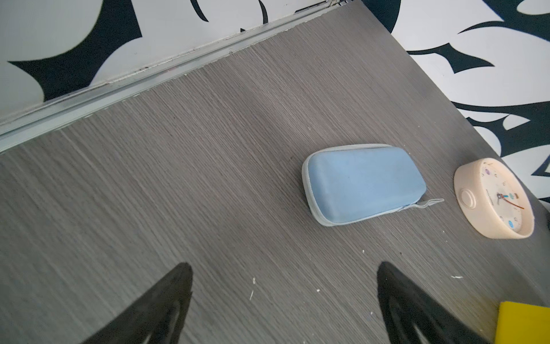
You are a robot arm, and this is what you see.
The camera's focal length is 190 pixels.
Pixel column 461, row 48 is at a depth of 405 mm.
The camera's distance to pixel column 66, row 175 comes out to 162 mm.
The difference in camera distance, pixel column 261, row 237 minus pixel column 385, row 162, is -47 mm.
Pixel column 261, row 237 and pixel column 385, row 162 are 174 mm apart.
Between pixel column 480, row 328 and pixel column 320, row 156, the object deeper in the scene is pixel column 480, row 328.
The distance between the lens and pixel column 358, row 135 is 295 mm.
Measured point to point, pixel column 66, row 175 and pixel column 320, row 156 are 229 mm apart.
